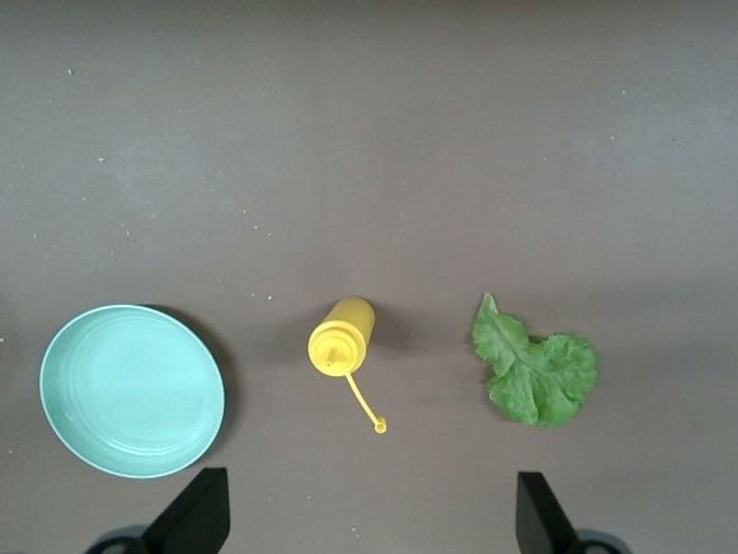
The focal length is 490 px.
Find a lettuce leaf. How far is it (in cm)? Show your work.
Location: (540, 384)
Edge pixels: (477, 345), (584, 396)
Size in pixels = √((584 − 477)² + (396 − 345)²) = 119 px
True size ≈ 13.8 cm
Distance = focal length × true size ÷ size in pixels = 490 × 13.8 ÷ 119 = 56.8 cm
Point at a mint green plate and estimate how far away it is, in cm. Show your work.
Location: (131, 384)
Edge pixels: (66, 326), (198, 457)
Size in pixels = √((198 − 66)² + (457 − 326)²) = 186 px
True size ≈ 19.8 cm
Distance = focal length × true size ÷ size in pixels = 490 × 19.8 ÷ 186 = 52.2 cm
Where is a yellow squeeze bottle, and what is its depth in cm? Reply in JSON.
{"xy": [339, 339], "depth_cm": 39.4}
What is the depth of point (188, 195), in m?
0.52
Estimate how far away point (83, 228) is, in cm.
52.0
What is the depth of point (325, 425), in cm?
56.4
